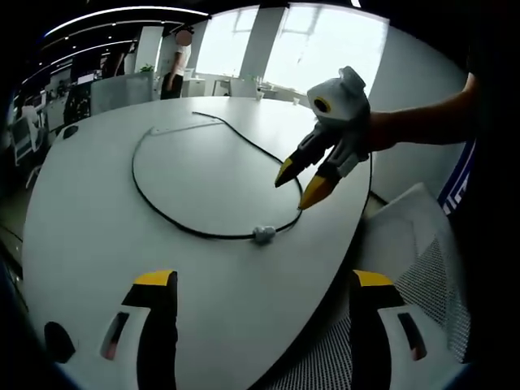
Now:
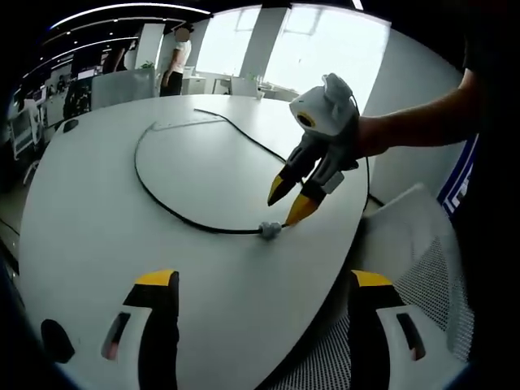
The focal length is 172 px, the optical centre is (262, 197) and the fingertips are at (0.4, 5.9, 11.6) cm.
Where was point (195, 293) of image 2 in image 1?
[193, 297]
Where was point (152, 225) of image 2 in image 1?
[148, 231]
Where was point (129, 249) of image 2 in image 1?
[127, 254]
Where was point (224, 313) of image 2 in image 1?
[219, 315]
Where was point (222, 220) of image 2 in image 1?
[216, 226]
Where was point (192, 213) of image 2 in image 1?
[186, 219]
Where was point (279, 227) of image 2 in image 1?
[273, 232]
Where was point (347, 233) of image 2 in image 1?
[346, 232]
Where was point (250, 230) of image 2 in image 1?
[244, 235]
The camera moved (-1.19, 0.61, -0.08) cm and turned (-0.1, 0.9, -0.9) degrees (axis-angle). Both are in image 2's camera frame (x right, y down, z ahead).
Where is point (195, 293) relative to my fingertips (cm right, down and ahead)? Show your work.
Same point in image 1: (193, 297)
Lens distortion: too large to triangulate
Estimated depth ~ 15.6 cm
Right of the camera ~ -7.3 cm
Down from the camera ~ 10.6 cm
Offset = (right, down, depth) - fingertips = (-7.3, 10.6, 15.6) - (0.4, 5.9, 11.6) = (-7.7, 4.7, 4.0) cm
Between the fingers? no
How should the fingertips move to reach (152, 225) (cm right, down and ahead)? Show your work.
Same point in image 1: (148, 231)
Lens distortion: too large to triangulate
Estimated depth ~ 20.1 cm
Right of the camera ~ -15.3 cm
Down from the camera ~ 3.9 cm
Offset = (right, down, depth) - fingertips = (-15.3, 3.9, 20.1) - (0.4, 5.9, 11.6) = (-15.7, -2.0, 8.5) cm
Between the fingers? no
